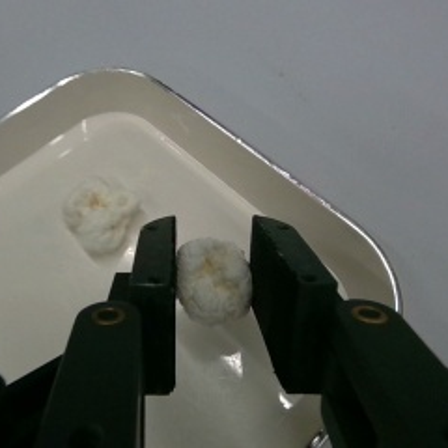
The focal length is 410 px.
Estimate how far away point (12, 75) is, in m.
0.198
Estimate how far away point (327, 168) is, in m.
0.153
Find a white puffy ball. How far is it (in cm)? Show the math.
Position in the image: (213, 279)
Edges: (214, 239), (214, 323)
Size in the image = 323 − 239 = 84 px
Physical size ≈ 2.0 cm
Depth = focal length × physical size / size in the image = 410 × 2.0 / 84 = 9.8 cm
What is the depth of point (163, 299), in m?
0.073
